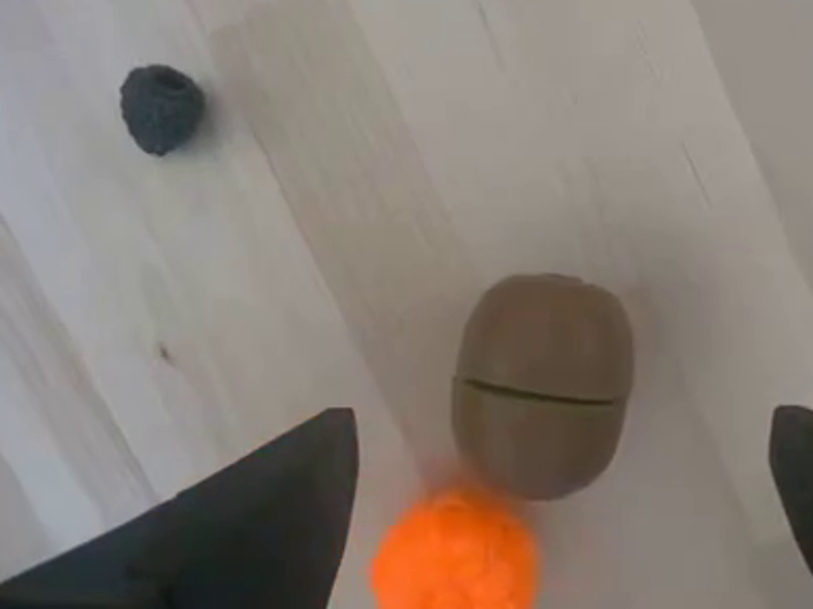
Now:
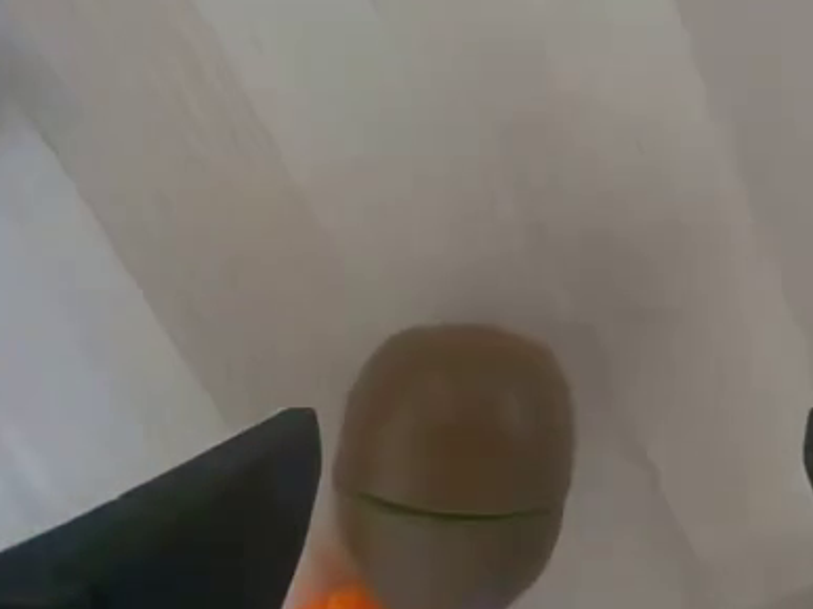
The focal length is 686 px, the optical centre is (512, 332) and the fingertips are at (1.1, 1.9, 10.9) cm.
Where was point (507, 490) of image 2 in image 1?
[584, 383]
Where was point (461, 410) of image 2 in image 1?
[552, 322]
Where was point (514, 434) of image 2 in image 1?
[589, 348]
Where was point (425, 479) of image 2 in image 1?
[525, 370]
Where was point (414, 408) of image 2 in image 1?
[519, 320]
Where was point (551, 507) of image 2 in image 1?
[616, 402]
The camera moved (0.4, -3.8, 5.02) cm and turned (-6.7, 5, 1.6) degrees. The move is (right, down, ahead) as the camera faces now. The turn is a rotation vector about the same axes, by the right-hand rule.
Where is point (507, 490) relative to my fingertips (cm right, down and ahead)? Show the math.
Match in image 1: (584, 383)
Lens distortion: small
With the camera's turn undone = (584, 383) rotated by (6.7, -5, -1.6) degrees = (524, 301)
Parallax in y = 301 - 490 = -189 px
Pixels from centre = 301 - 332 = -31 px
Depth = (focal length * move down - pixels from centre * move ahead) / parallax = (686 * (-3.8) - (-31) * 5.02) / (-189) = (-2606.8 - (-155.62)) / (-189) = -2451.18 / (-189) = 13.0 cm
Right of the camera = (x - centre x) * depth / focal length = (507 - 512) * 13.0 / 686 = -0.1 cm
Down from the camera = (y - centre y) * depth / focal length = (490 - 332) * 13.0 / 686 = 3.0 cm
From the fingertips = (right, down, depth) - fingertips = (-0.1, 3.0, 13.0) - (1.1, 1.9, 10.9) = (-1.2, 1.1, 2.1) cm
Between the fingers? no
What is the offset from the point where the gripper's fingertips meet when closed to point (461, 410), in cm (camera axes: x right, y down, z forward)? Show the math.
Match in image 1: (552, 322)
Lens distortion: small
With the camera's turn undone = (552, 322) rotated by (6.7, -5, -1.6) degrees = (491, 241)
Parallax in y = 241 - 410 = -169 px
Pixels from centre = 241 - 332 = -91 px
Depth = (focal length * move down - pixels from centre * move ahead) / parallax = (686 * (-3.8) - (-91) * 5.02) / (-169) = (-2606.8 - (-456.82)) / (-169) = -2149.98 / (-169) = 12.7 cm
Right of the camera = (x - centre x) * depth / focal length = (461 - 512) * 12.7 / 686 = -0.9 cm
Down from the camera = (y - centre y) * depth / focal length = (410 - 332) * 12.7 / 686 = 1.4 cm
From the fingertips = (right, down, depth) - fingertips = (-0.9, 1.4, 12.7) - (1.1, 1.9, 10.9) = (-2.0, -0.5, 1.8) cm
Between the fingers? no
